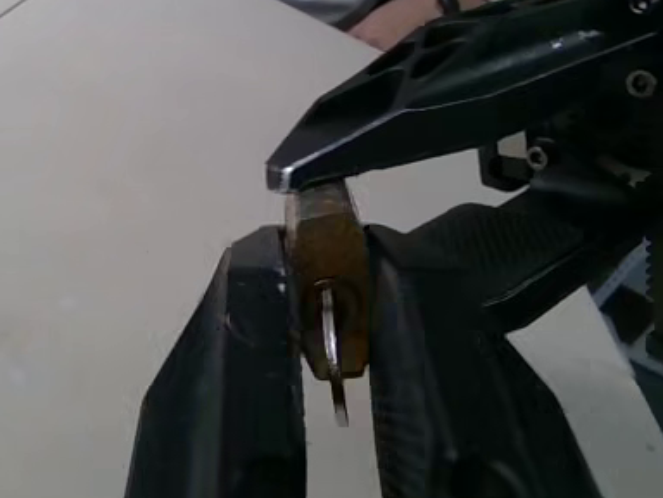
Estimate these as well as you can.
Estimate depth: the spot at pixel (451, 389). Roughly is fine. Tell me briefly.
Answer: The spot at pixel (451, 389) sits about 7 centimeters away.
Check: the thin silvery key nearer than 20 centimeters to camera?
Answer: yep
